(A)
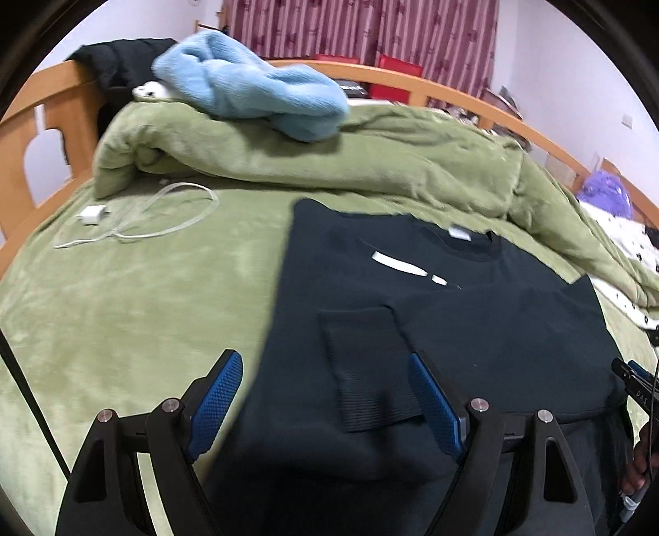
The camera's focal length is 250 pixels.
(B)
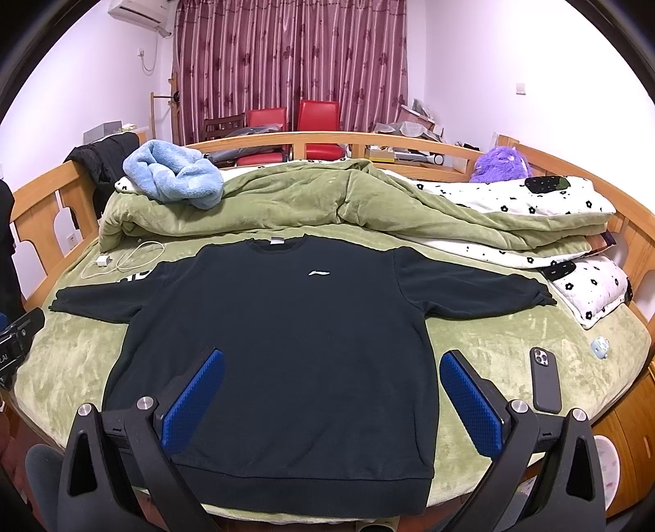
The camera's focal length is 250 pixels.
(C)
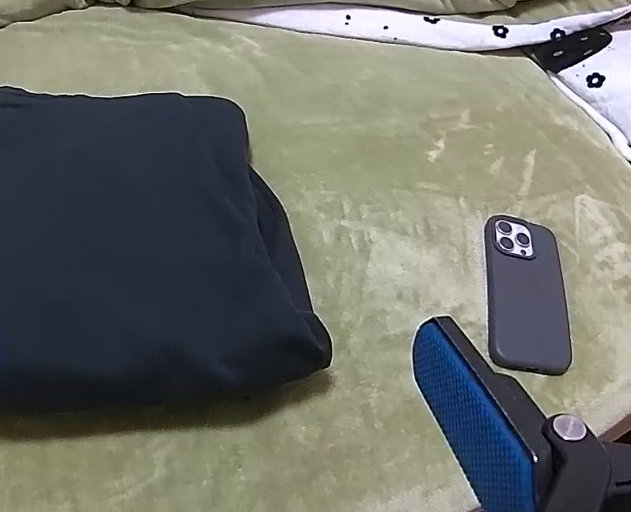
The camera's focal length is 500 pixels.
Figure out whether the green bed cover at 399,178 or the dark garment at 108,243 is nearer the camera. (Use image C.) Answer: Looks like the dark garment.
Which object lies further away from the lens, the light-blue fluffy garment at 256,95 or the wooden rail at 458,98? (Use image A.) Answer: The wooden rail is further away.
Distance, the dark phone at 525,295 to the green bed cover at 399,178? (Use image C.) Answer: roughly 15.9 centimeters
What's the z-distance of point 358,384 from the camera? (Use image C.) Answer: The depth is 32.9 centimeters.
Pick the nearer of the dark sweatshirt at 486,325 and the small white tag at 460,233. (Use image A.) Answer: The dark sweatshirt is nearer.
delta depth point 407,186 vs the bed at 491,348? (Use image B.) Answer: Looks like 39.0 centimeters.
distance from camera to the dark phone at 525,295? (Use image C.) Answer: 38.9 centimeters.
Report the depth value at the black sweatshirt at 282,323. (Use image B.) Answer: Around 44.7 centimeters.
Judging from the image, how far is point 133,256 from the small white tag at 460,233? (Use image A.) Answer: It comes to 46.0 centimeters.
